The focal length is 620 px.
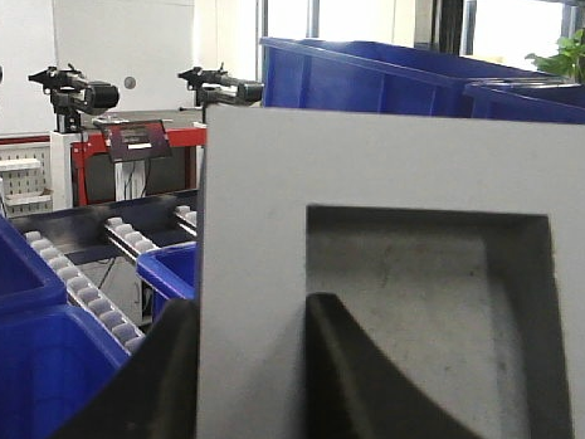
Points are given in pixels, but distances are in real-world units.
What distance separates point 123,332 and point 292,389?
0.571 metres

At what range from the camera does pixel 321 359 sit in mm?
102

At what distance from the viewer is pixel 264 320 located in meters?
0.116

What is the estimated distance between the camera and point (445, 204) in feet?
0.439

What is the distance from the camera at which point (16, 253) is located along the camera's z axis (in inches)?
22.01

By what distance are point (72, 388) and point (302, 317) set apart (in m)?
0.434

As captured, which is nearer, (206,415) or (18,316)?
(206,415)

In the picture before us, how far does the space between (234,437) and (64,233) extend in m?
0.974

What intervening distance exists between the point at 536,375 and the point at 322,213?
0.056 m

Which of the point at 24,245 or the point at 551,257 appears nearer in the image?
the point at 551,257

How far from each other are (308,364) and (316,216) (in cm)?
3.3

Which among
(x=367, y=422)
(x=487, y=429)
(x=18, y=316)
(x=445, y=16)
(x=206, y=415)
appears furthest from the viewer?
(x=445, y=16)

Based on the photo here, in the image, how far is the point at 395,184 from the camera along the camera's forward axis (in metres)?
0.132

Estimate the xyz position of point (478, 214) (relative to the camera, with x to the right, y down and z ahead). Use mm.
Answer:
(40, -1, 137)

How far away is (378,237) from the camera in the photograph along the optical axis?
0.457ft

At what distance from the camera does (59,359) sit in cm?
50.1

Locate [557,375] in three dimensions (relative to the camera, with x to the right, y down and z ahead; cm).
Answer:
(5.3, 3.1, 13.2)

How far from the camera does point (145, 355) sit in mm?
93

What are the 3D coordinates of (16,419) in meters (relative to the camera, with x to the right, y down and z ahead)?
(-0.221, 0.161, 0.498)

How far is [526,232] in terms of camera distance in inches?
5.60

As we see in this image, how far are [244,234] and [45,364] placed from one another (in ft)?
1.428

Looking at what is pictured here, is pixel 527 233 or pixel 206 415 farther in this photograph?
pixel 527 233

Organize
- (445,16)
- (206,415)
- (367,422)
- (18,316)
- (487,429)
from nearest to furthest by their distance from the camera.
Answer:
(367,422) → (206,415) → (487,429) → (18,316) → (445,16)
